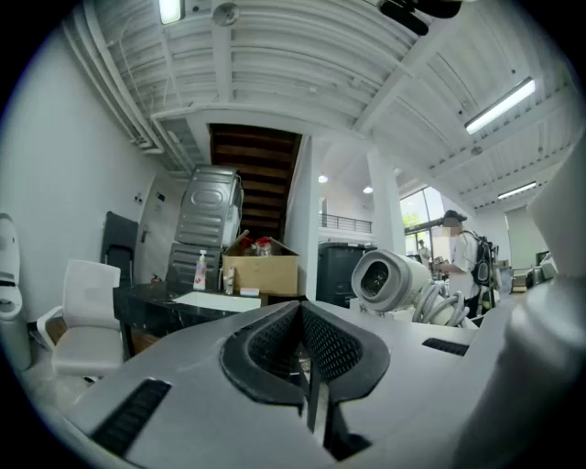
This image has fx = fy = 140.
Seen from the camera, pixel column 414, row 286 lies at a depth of 0.12 m.
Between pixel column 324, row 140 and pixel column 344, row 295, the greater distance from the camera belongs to pixel column 324, row 140.
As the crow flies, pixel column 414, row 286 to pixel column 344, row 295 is 1.44 m.
